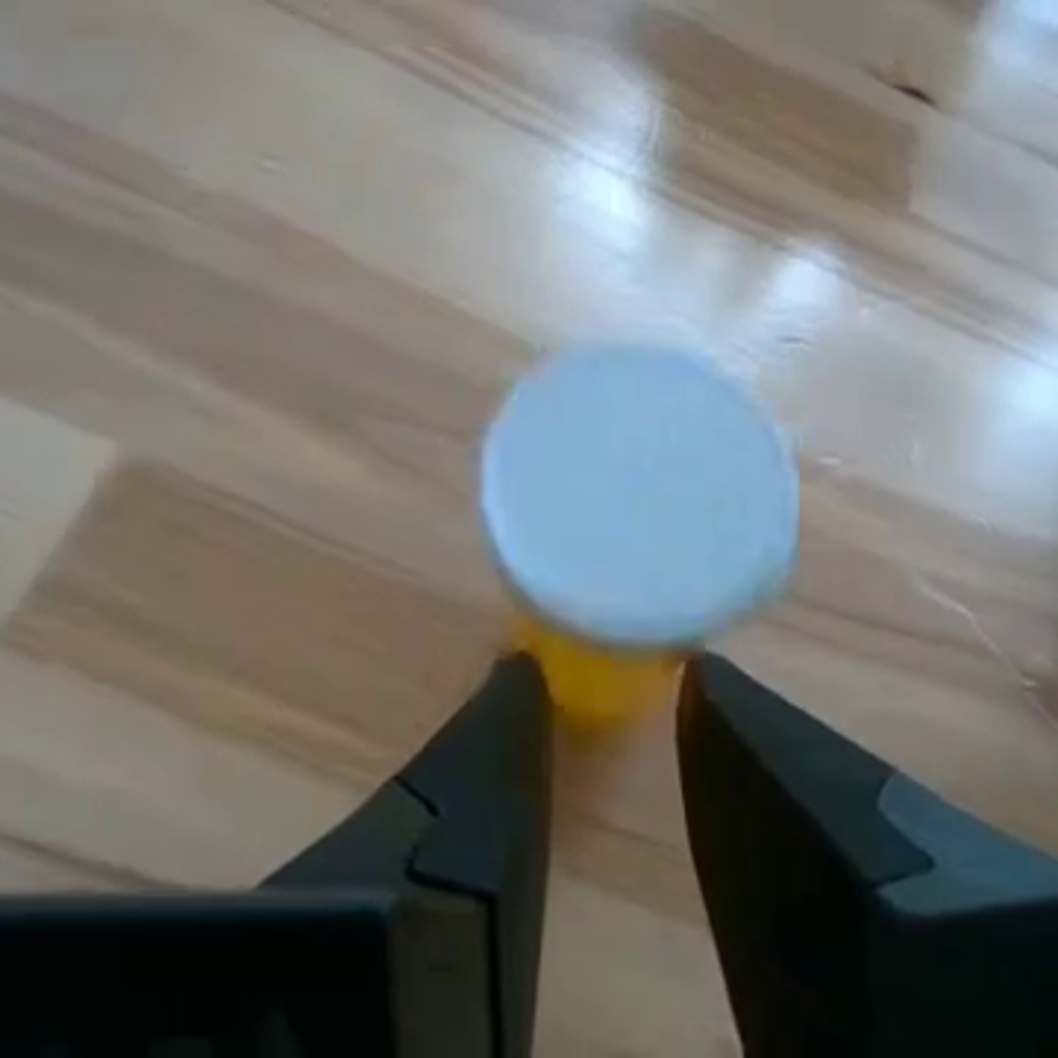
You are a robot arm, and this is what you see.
The real-world width of the white cap seen at column 639, row 489 is close to 1.1 inches.
